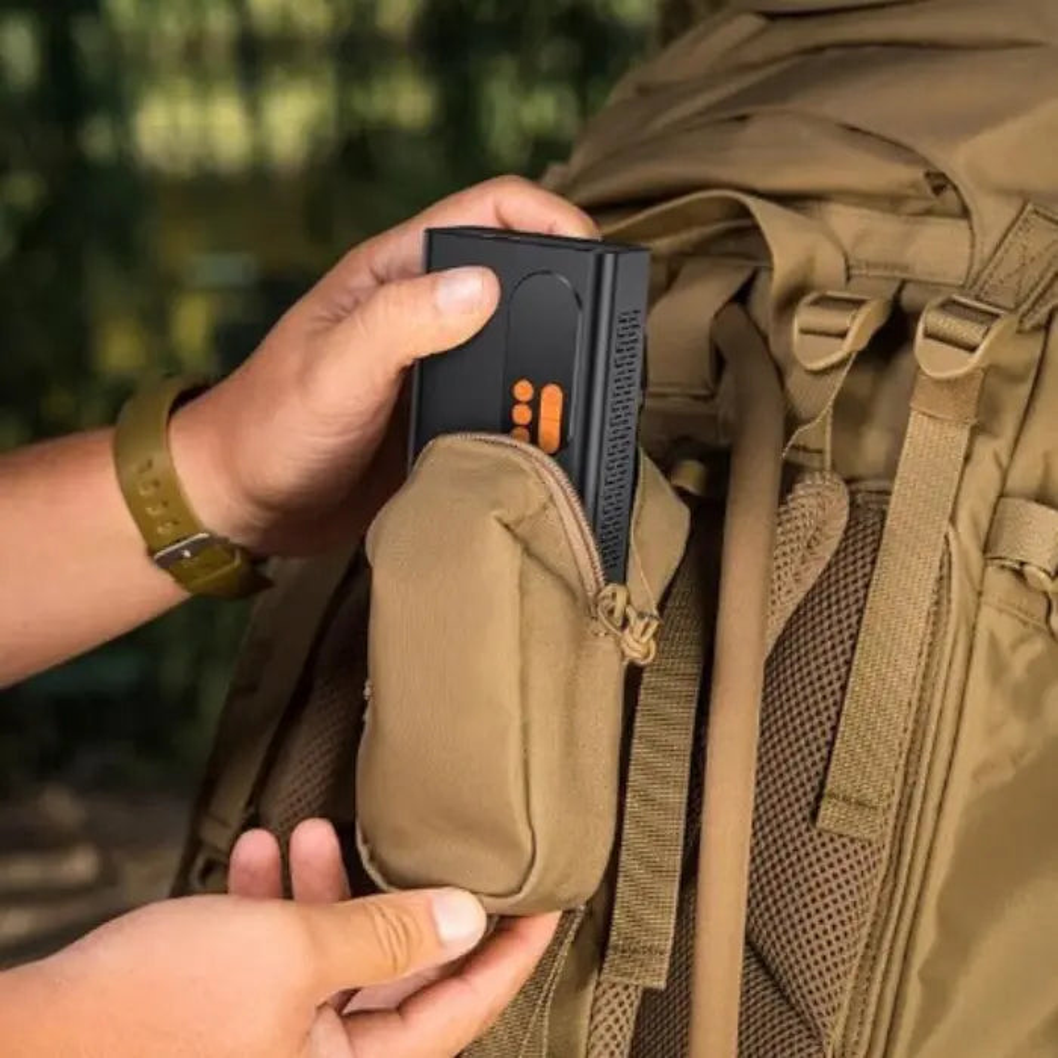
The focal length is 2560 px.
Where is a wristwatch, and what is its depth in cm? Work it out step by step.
Pixel: (170, 499)
Edges: (132, 396), (218, 597)
Apparent size = √((218 − 132)² + (597 − 396)²) = 219 px
Actual size ≈ 8.3 cm
Distance from the camera = focal length × actual size ÷ apparent size = 2560 × 8.3 ÷ 219 = 97.0 cm
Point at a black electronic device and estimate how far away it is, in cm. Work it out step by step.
Pixel: (550, 363)
Edges: (502, 230), (620, 578)
Apparent size = √((620 − 502)² + (578 − 230)²) = 367 px
Actual size ≈ 11.4 cm
Distance from the camera = focal length × actual size ÷ apparent size = 2560 × 11.4 ÷ 367 = 79.5 cm
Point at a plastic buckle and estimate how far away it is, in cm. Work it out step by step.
Pixel: (959, 336)
Edges: (916, 357), (1010, 313)
Apparent size = √((1010 − 916)² + (357 − 313)²) = 104 px
Actual size ≈ 3.3 cm
Distance from the camera = focal length × actual size ÷ apparent size = 2560 × 3.3 ÷ 104 = 81.2 cm
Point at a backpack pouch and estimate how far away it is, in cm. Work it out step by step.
Pixel: (502, 674)
Edges: (484, 901), (525, 448)
Apparent size = √((525 − 484)² + (901 − 448)²) = 455 px
Actual size ≈ 13.5 cm
Distance from the camera = focal length × actual size ÷ apparent size = 2560 × 13.5 ÷ 455 = 76.0 cm
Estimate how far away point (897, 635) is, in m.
0.81
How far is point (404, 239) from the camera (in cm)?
91.6
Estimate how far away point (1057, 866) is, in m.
0.81
